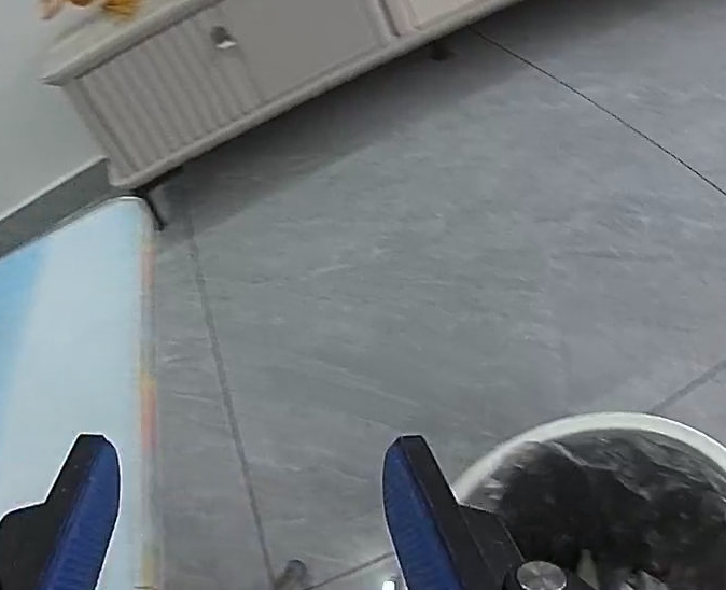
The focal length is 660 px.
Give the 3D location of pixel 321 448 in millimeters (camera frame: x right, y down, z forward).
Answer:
(-50, 196, 831)

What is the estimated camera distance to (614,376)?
76.4cm

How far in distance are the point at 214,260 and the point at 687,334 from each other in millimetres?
813

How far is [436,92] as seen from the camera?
1353 mm

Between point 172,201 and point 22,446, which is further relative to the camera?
point 172,201

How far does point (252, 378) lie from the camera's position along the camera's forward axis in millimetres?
956

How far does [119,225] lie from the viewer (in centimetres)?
43.4

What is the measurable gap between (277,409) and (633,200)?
2.028 feet

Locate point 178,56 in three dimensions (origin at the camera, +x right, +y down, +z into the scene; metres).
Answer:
(-0.332, -0.444, 1.139)

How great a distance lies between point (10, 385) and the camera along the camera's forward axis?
13.90 inches

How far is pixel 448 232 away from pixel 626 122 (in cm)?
39.6

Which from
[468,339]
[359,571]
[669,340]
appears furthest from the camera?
[468,339]

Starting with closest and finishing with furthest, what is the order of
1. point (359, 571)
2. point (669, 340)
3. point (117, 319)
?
point (117, 319)
point (359, 571)
point (669, 340)

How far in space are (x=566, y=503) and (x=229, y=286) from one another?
0.790m

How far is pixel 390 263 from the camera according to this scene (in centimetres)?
103.3

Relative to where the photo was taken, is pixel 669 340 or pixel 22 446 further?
pixel 669 340

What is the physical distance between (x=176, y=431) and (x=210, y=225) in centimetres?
49.3

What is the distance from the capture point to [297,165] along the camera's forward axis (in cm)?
132.5

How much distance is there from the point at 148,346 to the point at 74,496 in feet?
0.867

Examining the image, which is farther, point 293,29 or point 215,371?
point 293,29

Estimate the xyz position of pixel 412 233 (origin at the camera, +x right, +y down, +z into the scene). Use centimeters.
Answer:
(8.0, -9.9, 106.7)

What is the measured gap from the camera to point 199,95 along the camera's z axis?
3.934 feet

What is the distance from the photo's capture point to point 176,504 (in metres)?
0.834
